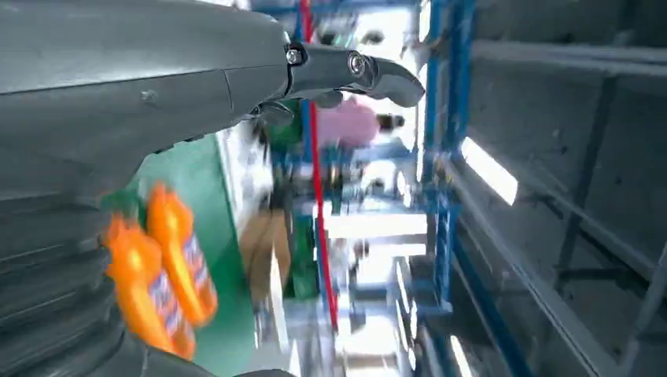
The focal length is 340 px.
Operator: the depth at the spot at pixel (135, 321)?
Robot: around 496 mm
